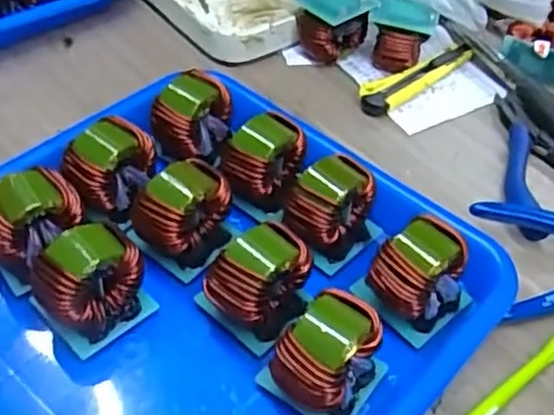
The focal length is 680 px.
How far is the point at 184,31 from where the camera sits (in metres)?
0.510

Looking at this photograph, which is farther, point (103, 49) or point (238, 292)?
point (103, 49)

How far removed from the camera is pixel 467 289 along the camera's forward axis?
35.2cm

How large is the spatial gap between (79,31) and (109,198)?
210mm

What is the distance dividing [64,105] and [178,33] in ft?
0.351

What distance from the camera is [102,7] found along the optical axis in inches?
21.19

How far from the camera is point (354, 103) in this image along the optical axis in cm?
47.7

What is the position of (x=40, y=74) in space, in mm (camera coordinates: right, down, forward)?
(-166, -93, 481)

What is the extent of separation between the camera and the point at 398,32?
48.1 cm

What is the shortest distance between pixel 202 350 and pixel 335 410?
0.233 ft

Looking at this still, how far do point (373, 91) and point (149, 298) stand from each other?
0.222m

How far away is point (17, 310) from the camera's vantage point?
0.347 meters

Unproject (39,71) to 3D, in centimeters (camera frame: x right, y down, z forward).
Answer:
(-16.8, -9.7, 48.5)

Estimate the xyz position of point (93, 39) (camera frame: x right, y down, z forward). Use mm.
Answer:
(-137, -126, 513)

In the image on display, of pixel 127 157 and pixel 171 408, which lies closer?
pixel 171 408

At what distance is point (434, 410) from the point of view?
0.324m

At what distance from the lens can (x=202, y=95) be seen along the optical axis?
39.6 centimetres

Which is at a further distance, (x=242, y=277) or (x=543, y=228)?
(x=543, y=228)

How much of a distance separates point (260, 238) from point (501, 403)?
138 millimetres

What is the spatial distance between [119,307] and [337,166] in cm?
13.3

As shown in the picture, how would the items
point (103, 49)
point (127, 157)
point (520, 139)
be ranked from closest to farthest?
point (127, 157), point (520, 139), point (103, 49)

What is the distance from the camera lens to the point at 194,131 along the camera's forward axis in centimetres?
39.5

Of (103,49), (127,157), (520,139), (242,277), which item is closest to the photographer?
(242,277)
